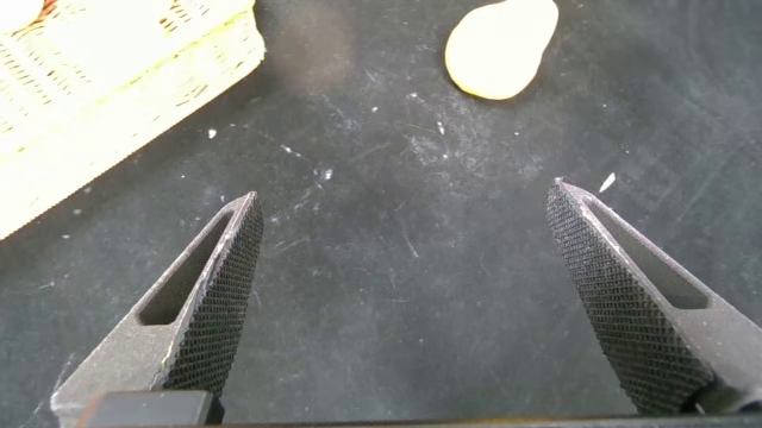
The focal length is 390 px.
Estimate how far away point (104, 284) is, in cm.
24.7
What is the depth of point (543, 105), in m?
0.337
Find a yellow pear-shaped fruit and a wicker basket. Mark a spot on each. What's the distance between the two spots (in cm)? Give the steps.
Yellow pear-shaped fruit: pixel (501, 35), depth ~ 29.5 cm
Wicker basket: pixel (93, 96), depth ~ 21.4 cm
Offset in the image plane ~ 26.7 cm
Depth offset = 29.5 - 21.4 = 8.1 cm
Total distance = sqrt(offset in the image plane**2 + depth offset**2) = sqrt(26.7**2 + 8.1**2) = 27.9 cm
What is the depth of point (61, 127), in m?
0.215
